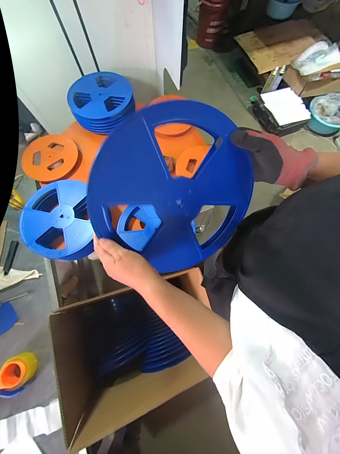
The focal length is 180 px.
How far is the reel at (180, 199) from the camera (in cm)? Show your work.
Edge pixels: (169, 101), (169, 273)
Real size ≈ 33.1 cm
Size in pixels = 273 - 101 = 172 px
Depth = focal length × real size / size in pixels = 180 × 33.1 / 172 = 34.6 cm
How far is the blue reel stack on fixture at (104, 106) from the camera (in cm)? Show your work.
Edge pixels: (67, 102), (135, 102)
Real size ≈ 35.1 cm
Size in pixels = 135 - 67 = 68 px
Depth = focal length × real size / size in pixels = 180 × 35.1 / 68 = 92.9 cm
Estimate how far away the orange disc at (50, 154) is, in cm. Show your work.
Edge pixels: (21, 159), (78, 159)
Real size ≈ 28.7 cm
Size in pixels = 78 - 21 = 57 px
Depth = focal length × real size / size in pixels = 180 × 28.7 / 57 = 90.6 cm
